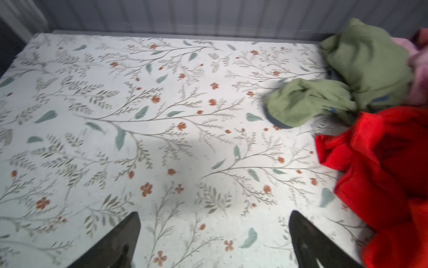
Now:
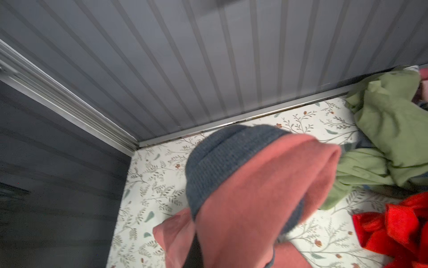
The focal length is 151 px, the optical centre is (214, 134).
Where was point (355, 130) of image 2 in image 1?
[324, 72]
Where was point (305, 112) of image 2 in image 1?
[282, 48]
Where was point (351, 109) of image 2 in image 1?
[324, 53]
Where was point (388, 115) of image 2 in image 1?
[365, 44]
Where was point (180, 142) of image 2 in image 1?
[124, 39]
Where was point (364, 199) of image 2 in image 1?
[325, 126]
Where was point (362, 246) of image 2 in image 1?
[321, 163]
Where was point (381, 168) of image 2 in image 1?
[347, 96]
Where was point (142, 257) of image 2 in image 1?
[14, 169]
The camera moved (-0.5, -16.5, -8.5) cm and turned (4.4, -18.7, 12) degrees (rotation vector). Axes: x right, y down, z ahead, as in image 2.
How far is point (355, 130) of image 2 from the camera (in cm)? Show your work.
Same point in image 1: (324, 72)
Lens distortion: small, but non-square pixels can throw off triangulation
Depth by eye ≈ 35.2 cm
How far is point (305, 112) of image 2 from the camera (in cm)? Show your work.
Same point in image 1: (282, 48)
Lens distortion: small, but non-square pixels can throw off triangulation
Depth by eye ≈ 41.2 cm
